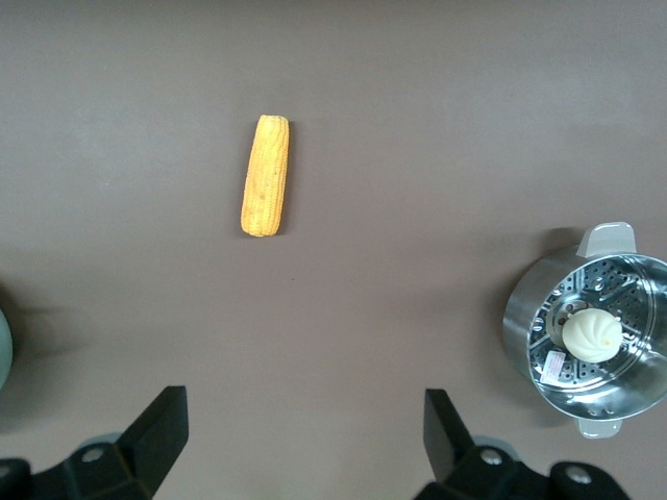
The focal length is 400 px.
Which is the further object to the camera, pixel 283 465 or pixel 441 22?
pixel 283 465

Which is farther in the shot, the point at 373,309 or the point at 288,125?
the point at 373,309

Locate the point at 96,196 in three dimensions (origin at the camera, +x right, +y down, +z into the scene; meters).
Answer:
(-0.328, -0.076, 0.547)

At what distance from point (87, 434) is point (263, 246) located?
16.09 inches

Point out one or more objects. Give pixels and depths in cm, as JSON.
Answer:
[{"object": "white bun", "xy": [592, 334], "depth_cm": 56.9}, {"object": "steel steamer pot", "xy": [532, 313], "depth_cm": 53.0}]

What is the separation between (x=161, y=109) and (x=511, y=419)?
27.27 inches

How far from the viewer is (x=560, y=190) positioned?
0.569m

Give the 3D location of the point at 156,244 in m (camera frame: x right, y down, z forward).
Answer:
(-0.252, -0.010, 0.564)

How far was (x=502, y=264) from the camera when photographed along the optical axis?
0.588 m

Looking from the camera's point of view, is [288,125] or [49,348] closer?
[288,125]

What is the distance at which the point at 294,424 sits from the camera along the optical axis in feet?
2.057

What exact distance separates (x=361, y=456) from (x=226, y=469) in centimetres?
21.5

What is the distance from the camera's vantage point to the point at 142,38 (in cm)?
51.0

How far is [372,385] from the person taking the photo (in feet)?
2.030

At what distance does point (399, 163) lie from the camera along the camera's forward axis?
0.554 metres

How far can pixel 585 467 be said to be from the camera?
9.7 centimetres

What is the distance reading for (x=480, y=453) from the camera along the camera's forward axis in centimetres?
10.6

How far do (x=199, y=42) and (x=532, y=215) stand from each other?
20.03 inches
